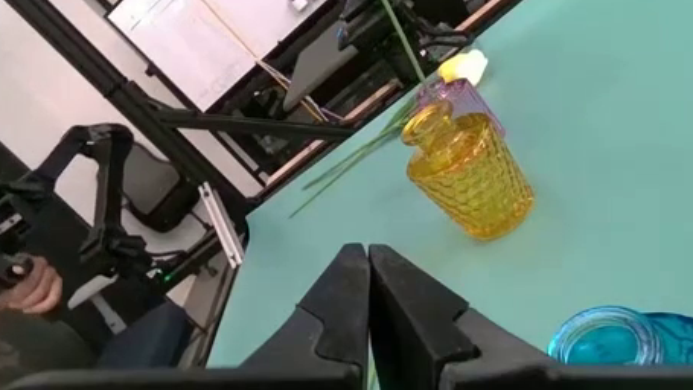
Query: the camera and the surface at (67,37) less than 45 cm apart? Write 1 for yes and 0 for no.
Result: 0
Query: Let me know the depth of the surface at (209,143). Roughly is fine.
Result: 389 cm
Query: What is the true 3D distance from the surface at (230,163) to the surface at (608,223)? Roughly is fine.
Result: 381 cm
Query: How far are the surface at (209,143) and the surface at (494,101) from each other? Roughly is fine.
Result: 359 cm
Query: Could you tell me how far apart the surface at (67,37) and the surface at (372,287) really are? Roughly is fine.
Result: 76 cm
Query: Less than 40 cm between the lens and the surface at (494,101)? Write 1 for yes and 0 for no.
Result: 0
Query: Does the gap between the lens and the surface at (213,104) exceed 800 cm? Write 1 for yes and 0 for no.
Result: 0
